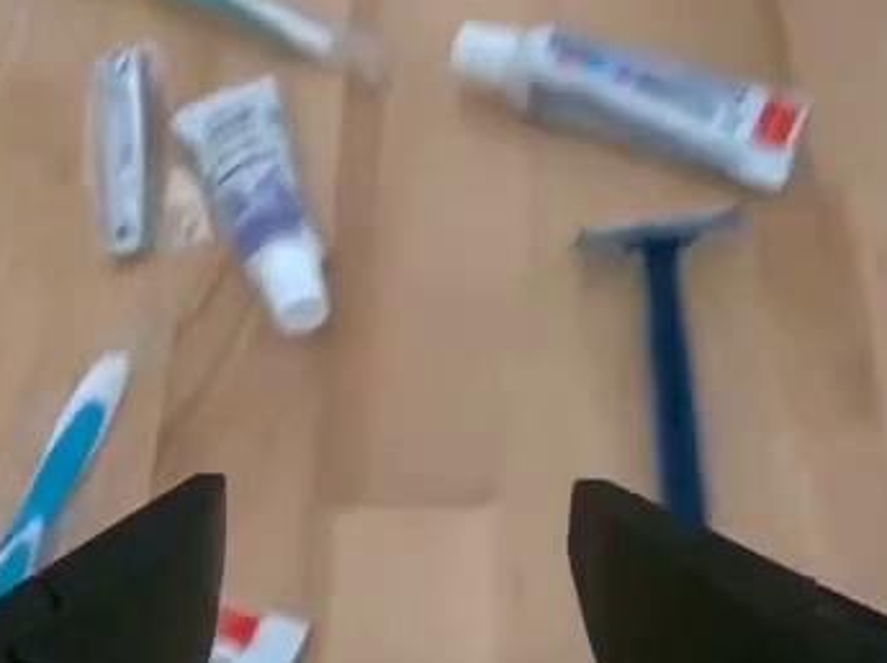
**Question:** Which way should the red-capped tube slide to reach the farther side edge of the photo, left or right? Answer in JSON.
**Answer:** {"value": "left"}

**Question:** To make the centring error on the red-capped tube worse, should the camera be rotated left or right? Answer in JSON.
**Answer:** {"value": "left"}

